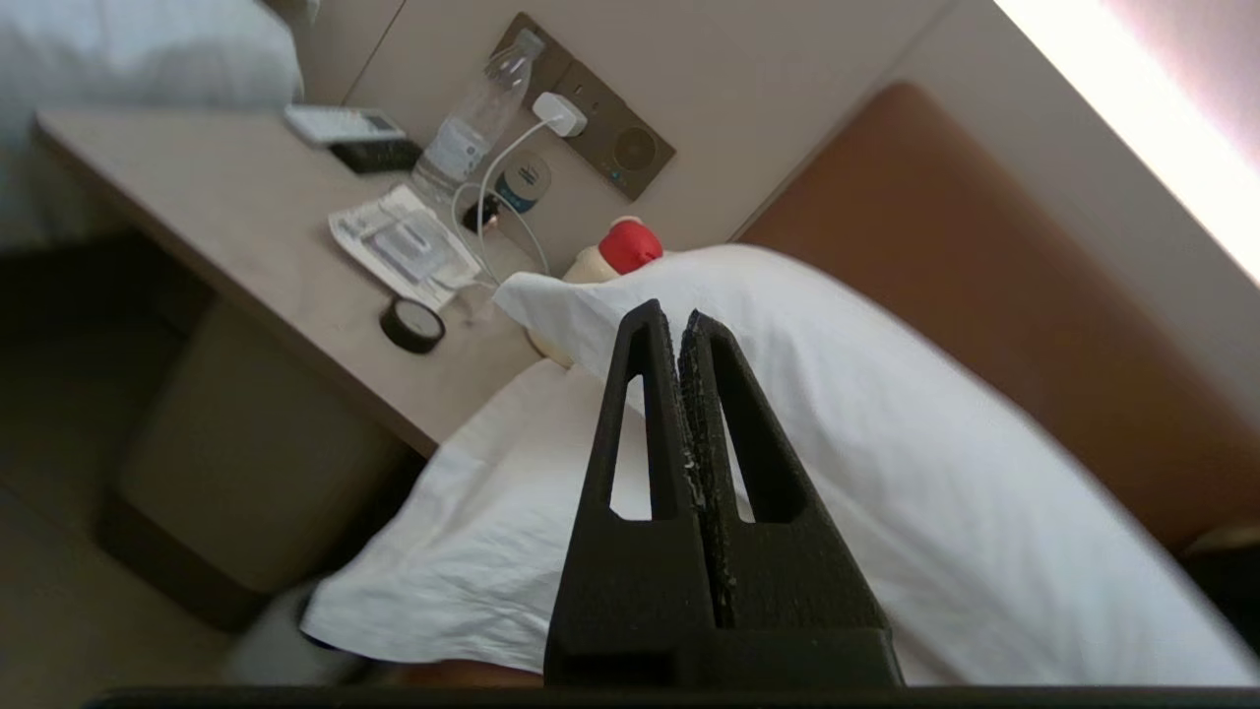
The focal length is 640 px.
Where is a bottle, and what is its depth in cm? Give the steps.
Position in the image: (474, 126)
Opposite edges: (461, 100), (503, 130)
Span in the image = sqrt((503 - 461)^2 + (130 - 100)^2) = 52 px
Actual span ≈ 6.7 cm
Distance from the camera = focal length * actual span / span in the image = 640 * 6.7 / 52 = 82.5 cm
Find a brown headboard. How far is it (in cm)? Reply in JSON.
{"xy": [903, 213], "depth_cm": 81.8}
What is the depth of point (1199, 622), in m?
0.548
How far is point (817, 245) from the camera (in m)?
0.854
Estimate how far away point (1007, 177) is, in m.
0.797
